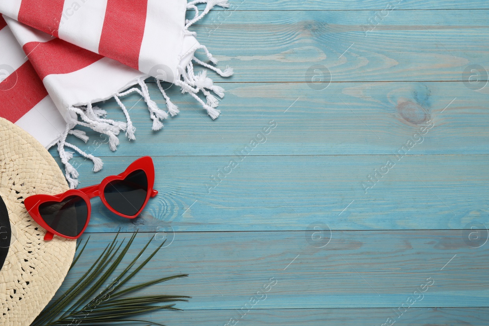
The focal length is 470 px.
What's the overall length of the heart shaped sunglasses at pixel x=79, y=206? About 14.1 centimeters
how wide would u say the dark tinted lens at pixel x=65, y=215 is About 5.1 centimeters
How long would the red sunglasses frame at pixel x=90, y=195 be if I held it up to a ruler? About 14.6 centimeters
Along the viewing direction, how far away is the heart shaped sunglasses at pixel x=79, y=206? About 51.8 centimeters
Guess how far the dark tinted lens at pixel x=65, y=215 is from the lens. About 50.0 centimeters
